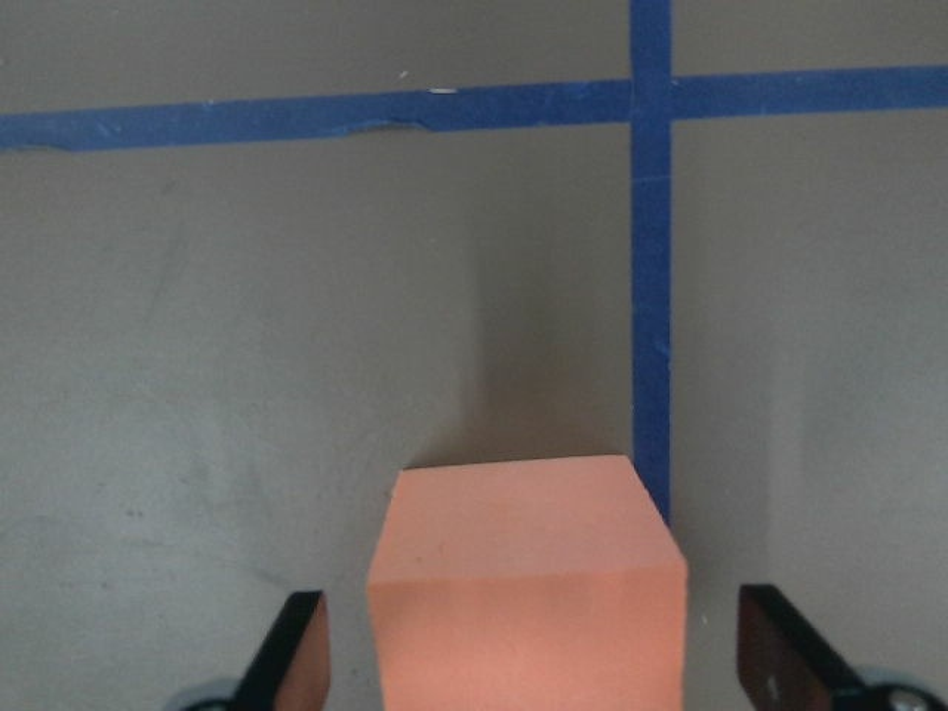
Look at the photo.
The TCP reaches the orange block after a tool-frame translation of 0.1 inches to the left, 0.7 inches up and 1.1 inches back.
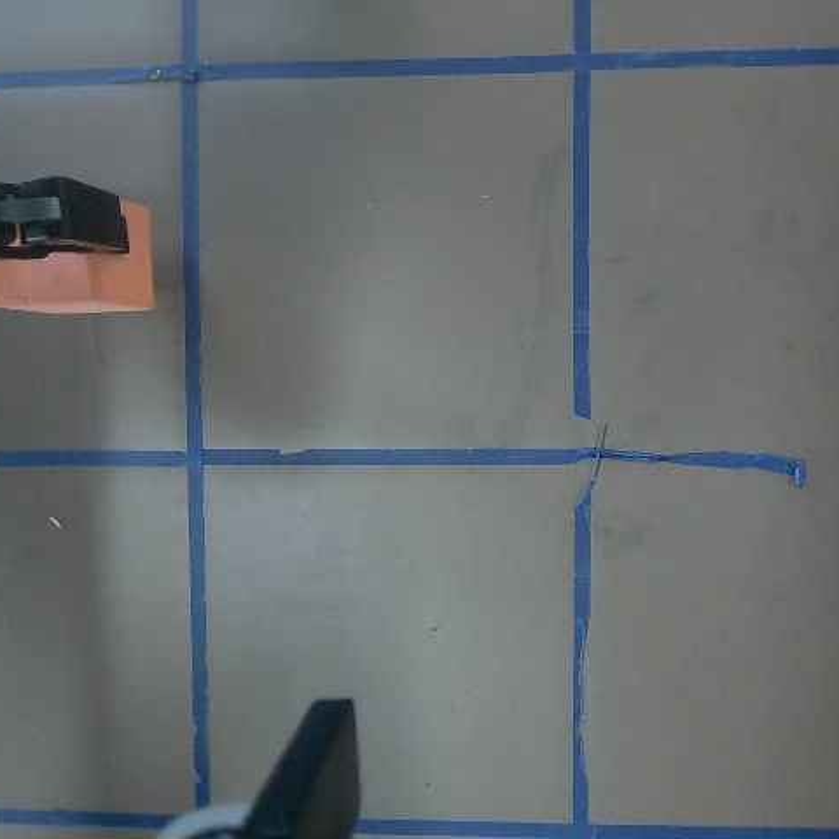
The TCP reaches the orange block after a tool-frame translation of 10.8 inches to the left, 4.1 inches up and 11.5 inches forward.
